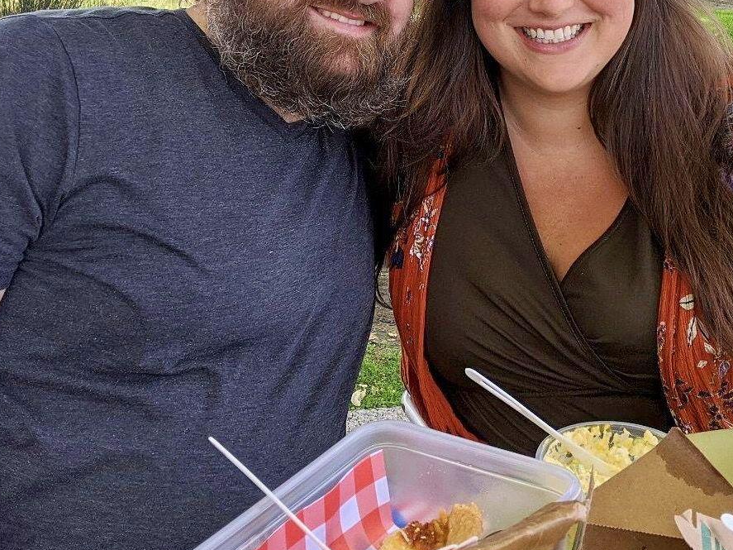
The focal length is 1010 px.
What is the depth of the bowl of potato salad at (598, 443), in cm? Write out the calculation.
Edge pixels: (537, 459), (665, 434)
Physical size across the line of sight ≈ 7.6 cm
Size in the image = √((665 − 537)² + (459 − 434)²) = 130 px
Distance from the camera = focal length × physical size / size in the image = 1010 × 7.6 / 130 = 59.0 cm
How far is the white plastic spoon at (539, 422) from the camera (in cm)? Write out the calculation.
Edge pixels: (465, 371), (612, 476)
Physical size across the line of sight ≈ 9.3 cm
Size in the image = √((612 − 465)² + (476 − 371)²) = 181 px
Distance from the camera = focal length × physical size / size in the image = 1010 × 9.3 / 181 = 51.9 cm
